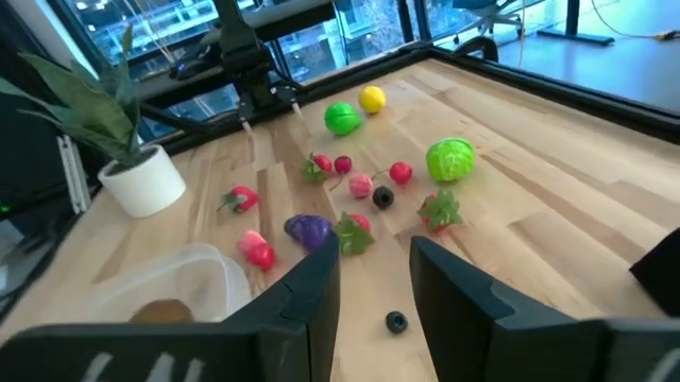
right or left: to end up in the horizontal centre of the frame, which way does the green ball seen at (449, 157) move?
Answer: Left.
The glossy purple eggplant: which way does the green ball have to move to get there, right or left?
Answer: Left.
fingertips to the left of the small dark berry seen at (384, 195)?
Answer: Yes.
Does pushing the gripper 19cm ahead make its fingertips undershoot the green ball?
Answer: Yes.
